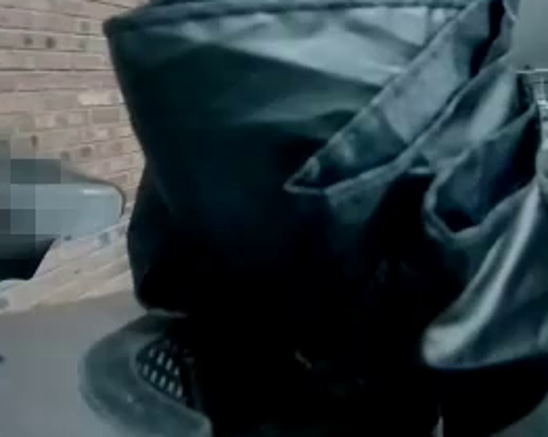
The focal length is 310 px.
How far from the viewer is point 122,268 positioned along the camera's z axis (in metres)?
1.19

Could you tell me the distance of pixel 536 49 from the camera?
115.9 cm

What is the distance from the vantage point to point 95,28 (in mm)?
899

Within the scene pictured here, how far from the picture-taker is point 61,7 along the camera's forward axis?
2.564 feet

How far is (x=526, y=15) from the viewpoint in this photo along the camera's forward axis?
43.61 inches
